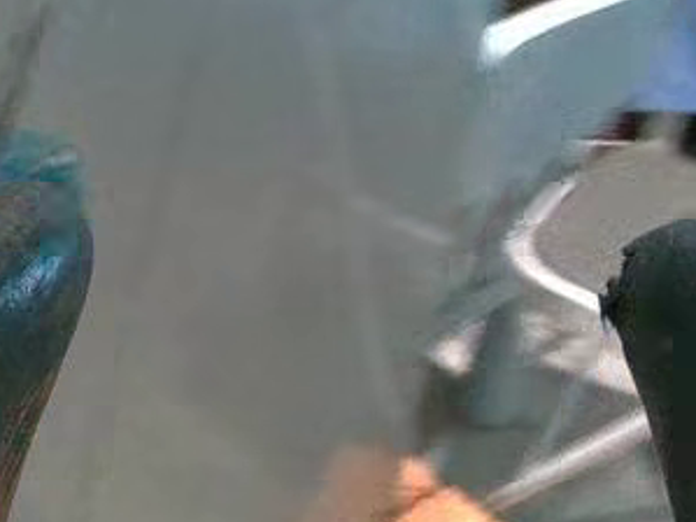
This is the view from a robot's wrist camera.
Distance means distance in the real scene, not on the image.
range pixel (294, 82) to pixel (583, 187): 60.9 cm
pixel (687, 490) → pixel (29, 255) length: 6.5 cm
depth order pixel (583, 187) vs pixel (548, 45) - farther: pixel (583, 187)
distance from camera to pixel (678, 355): 9.4 cm
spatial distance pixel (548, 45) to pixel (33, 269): 81.8 cm
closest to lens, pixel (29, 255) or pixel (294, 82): pixel (29, 255)
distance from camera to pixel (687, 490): 9.2 cm
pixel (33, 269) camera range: 8.5 cm
